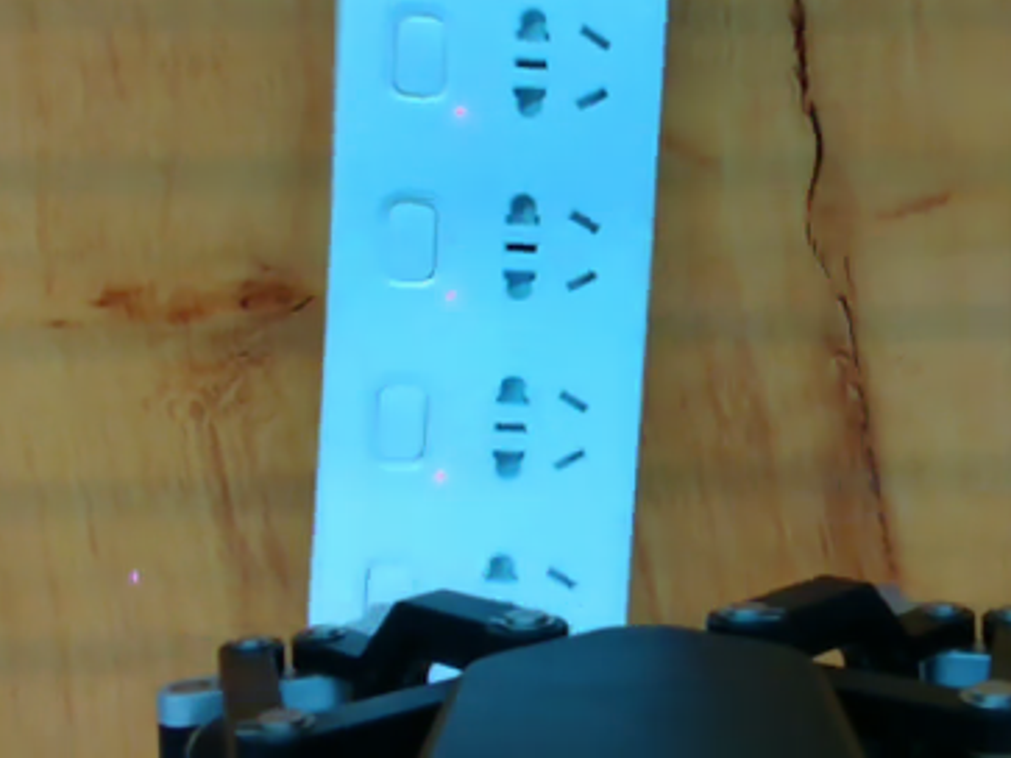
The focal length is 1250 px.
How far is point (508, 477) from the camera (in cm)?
28.7
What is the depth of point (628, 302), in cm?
29.0
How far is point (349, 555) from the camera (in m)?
0.284
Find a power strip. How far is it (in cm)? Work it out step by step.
Pixel: (533, 455)
Opposite edges: (332, 222), (649, 235)
Apparent size = sqrt((649 - 332)^2 + (235 - 222)^2) = 317 px
True size: about 7.1 cm
Depth = focal length * true size / apparent size = 1250 * 7.1 / 317 = 28.0 cm
